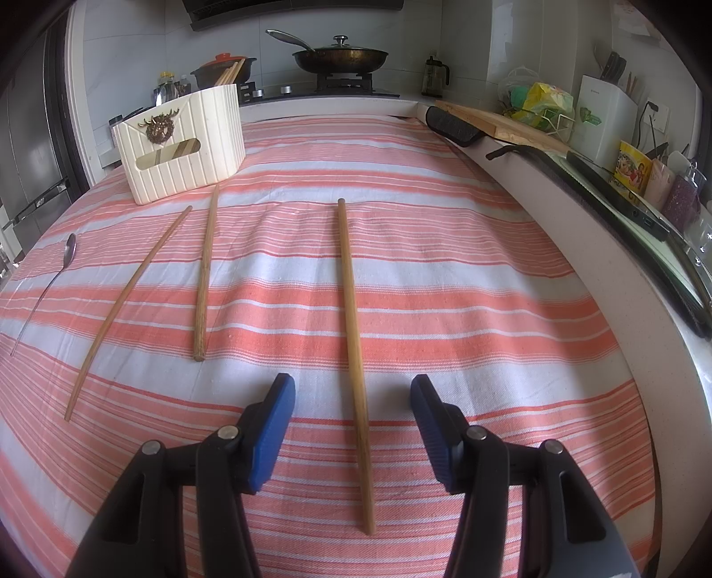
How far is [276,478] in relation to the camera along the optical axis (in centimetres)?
9.3

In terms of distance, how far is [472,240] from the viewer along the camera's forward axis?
0.668 ft

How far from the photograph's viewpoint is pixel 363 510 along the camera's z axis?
0.281 feet

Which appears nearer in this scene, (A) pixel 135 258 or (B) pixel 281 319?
(B) pixel 281 319

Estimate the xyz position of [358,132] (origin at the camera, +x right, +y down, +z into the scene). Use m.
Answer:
(0.012, -0.323, 0.431)

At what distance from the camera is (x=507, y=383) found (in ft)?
0.391

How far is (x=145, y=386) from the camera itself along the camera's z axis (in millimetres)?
116

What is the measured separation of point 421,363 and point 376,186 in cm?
20.1

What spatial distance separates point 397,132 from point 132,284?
0.509 m

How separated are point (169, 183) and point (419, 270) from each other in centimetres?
31.9

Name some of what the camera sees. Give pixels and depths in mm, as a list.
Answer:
- counter (560, 212): 175 mm
- cream ribbed utensil holder (183, 138): 230 mm

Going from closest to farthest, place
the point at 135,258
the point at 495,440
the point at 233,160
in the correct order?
the point at 495,440 < the point at 135,258 < the point at 233,160

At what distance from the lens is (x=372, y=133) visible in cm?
43.1

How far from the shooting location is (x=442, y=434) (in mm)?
75

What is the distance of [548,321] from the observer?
0.149 metres

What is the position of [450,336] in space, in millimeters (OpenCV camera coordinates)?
(54, 16, 141)

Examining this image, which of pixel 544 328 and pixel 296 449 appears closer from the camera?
pixel 296 449

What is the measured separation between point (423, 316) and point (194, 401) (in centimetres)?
13.1
